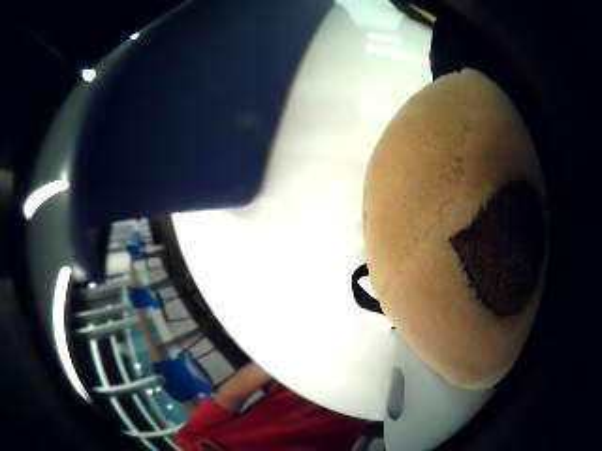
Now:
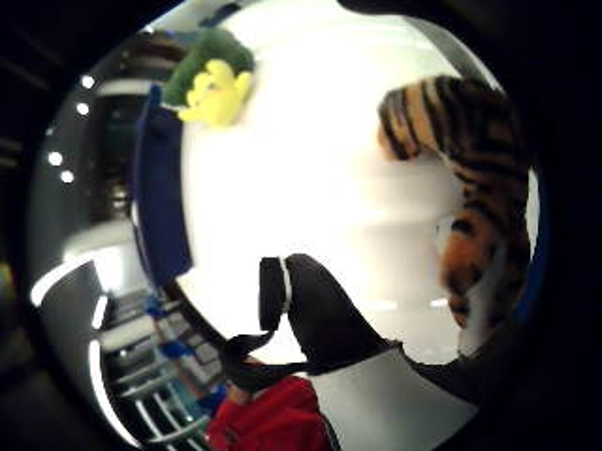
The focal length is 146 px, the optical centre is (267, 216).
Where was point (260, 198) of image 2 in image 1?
out of view
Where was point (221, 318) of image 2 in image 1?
[284, 340]
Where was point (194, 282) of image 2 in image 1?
[242, 253]
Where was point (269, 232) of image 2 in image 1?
out of view
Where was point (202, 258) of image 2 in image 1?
[339, 198]
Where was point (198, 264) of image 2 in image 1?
[302, 211]
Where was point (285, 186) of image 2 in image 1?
out of view
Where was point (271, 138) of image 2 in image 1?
out of view
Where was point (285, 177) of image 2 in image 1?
out of view
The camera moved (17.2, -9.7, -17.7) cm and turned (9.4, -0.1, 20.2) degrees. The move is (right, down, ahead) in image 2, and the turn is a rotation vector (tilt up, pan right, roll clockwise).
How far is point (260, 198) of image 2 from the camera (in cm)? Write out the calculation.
In image 1: out of view, so can't triangulate
Depth ≈ 17.0 cm
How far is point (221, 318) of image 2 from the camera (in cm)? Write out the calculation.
In image 1: (284, 340)
Lens distortion: too large to triangulate
Depth ≈ 27.9 cm
